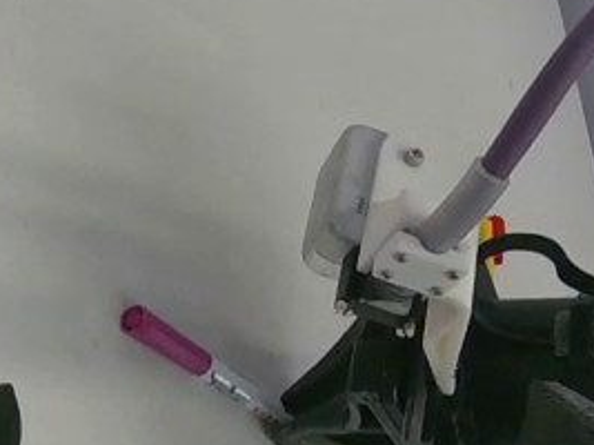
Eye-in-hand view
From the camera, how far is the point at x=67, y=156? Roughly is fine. 34 cm
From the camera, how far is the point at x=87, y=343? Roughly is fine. 32 cm
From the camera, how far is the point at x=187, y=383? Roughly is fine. 35 cm
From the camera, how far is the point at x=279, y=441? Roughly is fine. 37 cm
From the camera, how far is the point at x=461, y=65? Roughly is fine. 67 cm
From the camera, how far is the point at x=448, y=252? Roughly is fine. 23 cm
